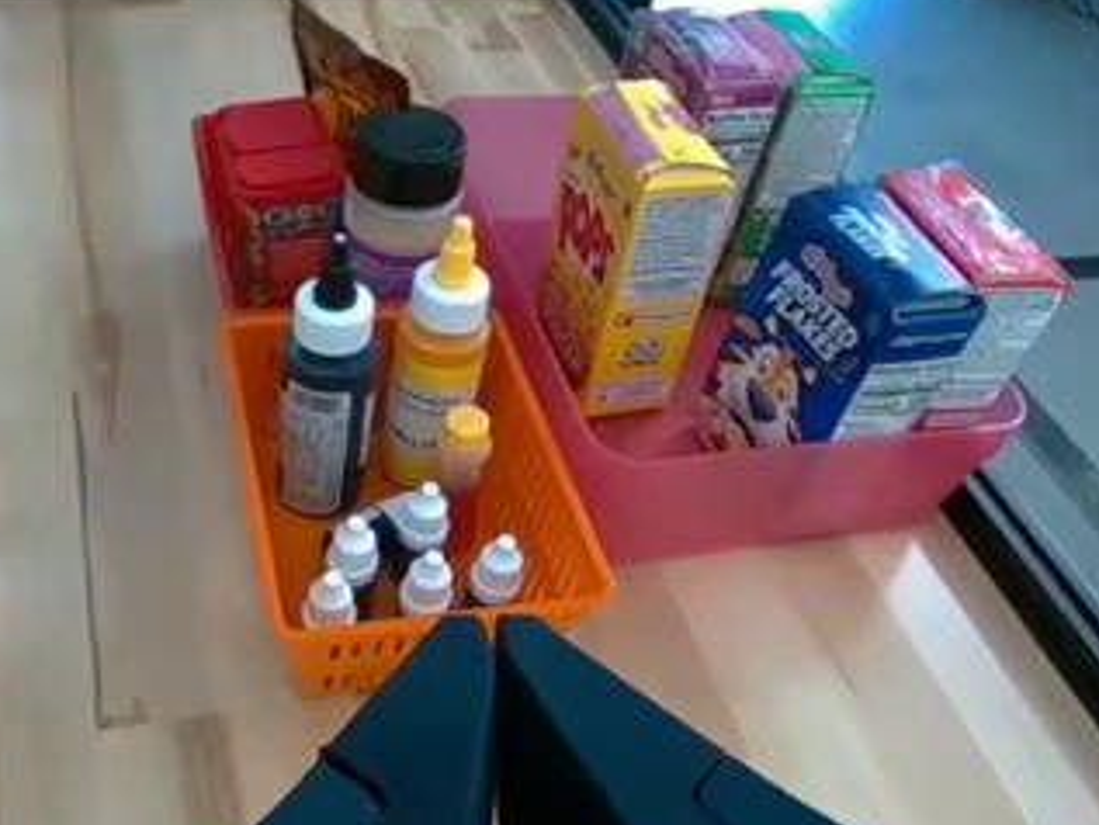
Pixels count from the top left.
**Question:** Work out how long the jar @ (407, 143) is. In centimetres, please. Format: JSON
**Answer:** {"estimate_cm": 7.4}

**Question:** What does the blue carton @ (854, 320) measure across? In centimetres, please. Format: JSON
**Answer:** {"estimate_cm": 8.2}

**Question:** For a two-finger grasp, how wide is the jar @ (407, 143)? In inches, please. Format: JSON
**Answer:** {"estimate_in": 1.7}

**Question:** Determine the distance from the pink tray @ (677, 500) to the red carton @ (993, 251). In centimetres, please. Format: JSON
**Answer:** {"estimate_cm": 14.3}

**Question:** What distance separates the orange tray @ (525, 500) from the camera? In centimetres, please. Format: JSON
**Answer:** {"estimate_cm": 41.6}

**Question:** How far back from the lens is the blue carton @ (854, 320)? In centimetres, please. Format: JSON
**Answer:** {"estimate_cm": 39.5}

